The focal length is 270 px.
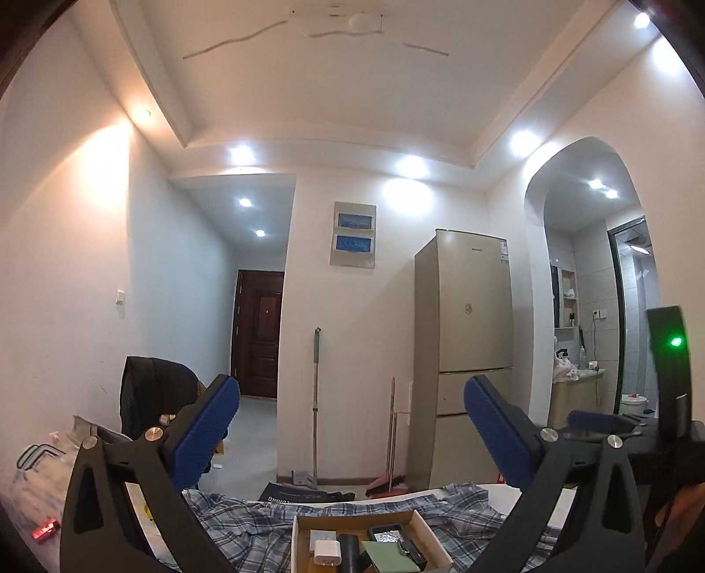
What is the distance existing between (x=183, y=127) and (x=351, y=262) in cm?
172.8

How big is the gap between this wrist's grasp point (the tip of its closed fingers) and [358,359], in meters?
1.733

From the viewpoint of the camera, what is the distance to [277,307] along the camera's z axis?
172.62 inches

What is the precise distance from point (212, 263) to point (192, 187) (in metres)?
1.385

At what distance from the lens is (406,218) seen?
204.1 cm

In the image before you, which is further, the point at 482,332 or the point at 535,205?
the point at 535,205

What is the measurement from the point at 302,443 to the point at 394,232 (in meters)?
1.681

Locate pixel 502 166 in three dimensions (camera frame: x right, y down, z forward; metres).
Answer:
(1.208, -1.049, 1.743)

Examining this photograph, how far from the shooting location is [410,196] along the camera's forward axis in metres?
2.079

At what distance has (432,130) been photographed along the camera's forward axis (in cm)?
168.1

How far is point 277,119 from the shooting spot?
161.7 cm

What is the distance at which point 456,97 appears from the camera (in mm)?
1322

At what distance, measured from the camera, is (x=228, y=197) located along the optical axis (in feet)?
8.162

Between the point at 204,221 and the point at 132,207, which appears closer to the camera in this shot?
the point at 132,207

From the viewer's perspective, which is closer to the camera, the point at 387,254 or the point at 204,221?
the point at 387,254

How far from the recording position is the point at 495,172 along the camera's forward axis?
72.29 inches

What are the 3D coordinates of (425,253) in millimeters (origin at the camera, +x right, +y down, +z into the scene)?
(481, -290, 1722)

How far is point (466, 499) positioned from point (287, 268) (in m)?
1.735

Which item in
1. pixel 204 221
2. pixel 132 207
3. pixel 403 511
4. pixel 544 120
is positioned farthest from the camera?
pixel 204 221

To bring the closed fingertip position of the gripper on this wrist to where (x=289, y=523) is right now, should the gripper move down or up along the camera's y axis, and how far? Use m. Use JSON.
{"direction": "down", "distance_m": 0.407}

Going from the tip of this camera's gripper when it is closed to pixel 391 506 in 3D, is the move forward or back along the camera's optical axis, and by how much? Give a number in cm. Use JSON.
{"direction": "forward", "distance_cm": 35.1}

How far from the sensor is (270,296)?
4.409m

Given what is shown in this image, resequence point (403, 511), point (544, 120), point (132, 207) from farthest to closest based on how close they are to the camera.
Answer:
1. point (132, 207)
2. point (544, 120)
3. point (403, 511)

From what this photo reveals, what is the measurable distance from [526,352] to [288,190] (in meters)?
2.425

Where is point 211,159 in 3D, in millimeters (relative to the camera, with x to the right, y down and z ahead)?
(-1175, -1151, 1826)

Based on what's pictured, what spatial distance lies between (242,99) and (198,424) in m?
2.035

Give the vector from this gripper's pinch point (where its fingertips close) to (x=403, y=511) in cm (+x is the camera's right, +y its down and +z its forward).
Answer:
(10.2, 38.8, 27.4)
